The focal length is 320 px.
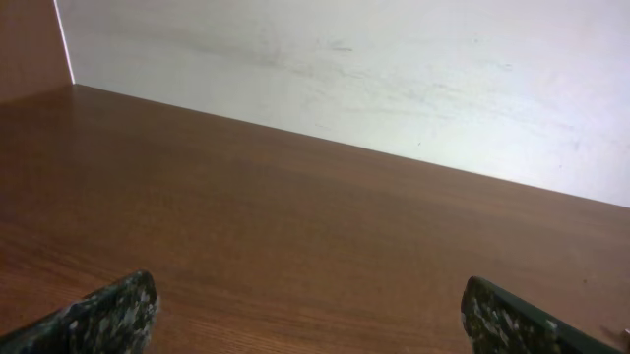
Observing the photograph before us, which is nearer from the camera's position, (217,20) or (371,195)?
(371,195)

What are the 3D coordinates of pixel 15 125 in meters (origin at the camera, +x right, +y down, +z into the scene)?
(-0.441, -0.077, 0.465)

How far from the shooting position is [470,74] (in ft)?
1.766

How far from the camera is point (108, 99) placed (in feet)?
1.967

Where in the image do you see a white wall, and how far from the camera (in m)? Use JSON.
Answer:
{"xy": [395, 80], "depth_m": 0.559}

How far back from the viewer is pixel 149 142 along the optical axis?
49.5 cm

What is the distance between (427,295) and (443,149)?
0.350m

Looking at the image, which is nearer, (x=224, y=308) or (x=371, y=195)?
(x=224, y=308)

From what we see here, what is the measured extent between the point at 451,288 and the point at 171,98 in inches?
23.06

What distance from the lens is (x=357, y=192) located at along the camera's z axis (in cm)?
48.0

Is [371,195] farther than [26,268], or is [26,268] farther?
[371,195]

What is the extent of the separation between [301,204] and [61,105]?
463mm

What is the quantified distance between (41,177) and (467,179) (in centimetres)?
64.1

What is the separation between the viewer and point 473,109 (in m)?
0.565

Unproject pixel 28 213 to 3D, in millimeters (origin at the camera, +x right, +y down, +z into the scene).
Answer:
(-294, 37, 323)

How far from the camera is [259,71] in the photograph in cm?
58.2

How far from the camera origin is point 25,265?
0.898 feet

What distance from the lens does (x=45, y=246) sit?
0.966 ft
